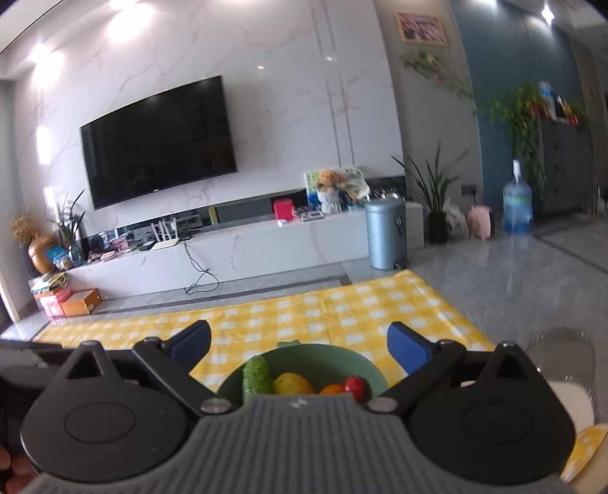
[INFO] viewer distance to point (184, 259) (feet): 5.9
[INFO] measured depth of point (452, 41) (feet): 5.4
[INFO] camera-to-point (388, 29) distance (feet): 5.3
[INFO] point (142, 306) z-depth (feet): 5.5
